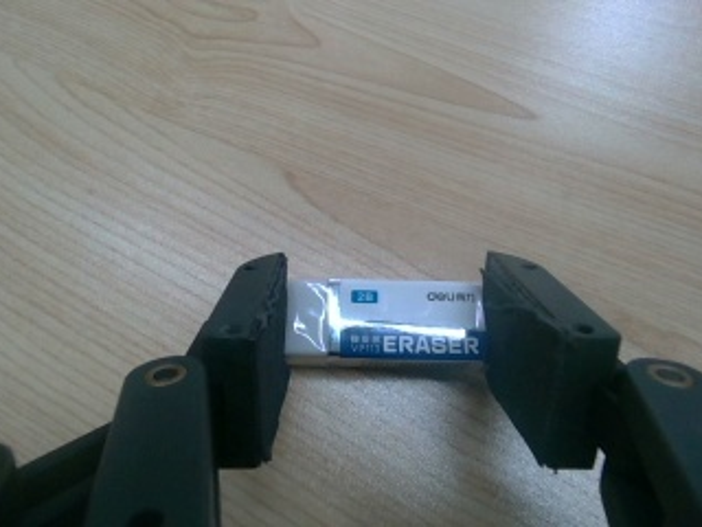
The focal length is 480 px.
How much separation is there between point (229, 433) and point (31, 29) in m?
0.162

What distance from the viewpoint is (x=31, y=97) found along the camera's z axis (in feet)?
0.472

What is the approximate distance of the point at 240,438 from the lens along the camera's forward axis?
0.070m

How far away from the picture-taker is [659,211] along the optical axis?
0.422 feet

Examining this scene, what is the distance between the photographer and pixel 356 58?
152mm

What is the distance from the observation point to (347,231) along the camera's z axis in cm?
12.5

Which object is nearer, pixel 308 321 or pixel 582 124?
pixel 308 321

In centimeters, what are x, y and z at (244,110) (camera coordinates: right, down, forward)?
(-3.2, -4.6, 14.2)

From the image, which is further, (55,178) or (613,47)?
(613,47)

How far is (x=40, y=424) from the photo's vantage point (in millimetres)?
103

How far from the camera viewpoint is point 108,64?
5.91 inches

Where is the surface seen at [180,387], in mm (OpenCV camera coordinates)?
(-22, 16, 62)

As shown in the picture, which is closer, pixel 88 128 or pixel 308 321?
pixel 308 321

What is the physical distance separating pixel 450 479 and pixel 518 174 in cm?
8.2

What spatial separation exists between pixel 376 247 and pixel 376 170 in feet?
0.079

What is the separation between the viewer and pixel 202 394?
0.202 feet

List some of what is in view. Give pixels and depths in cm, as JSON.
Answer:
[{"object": "eraser", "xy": [385, 326], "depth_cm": 8.8}]

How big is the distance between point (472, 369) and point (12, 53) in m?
0.171
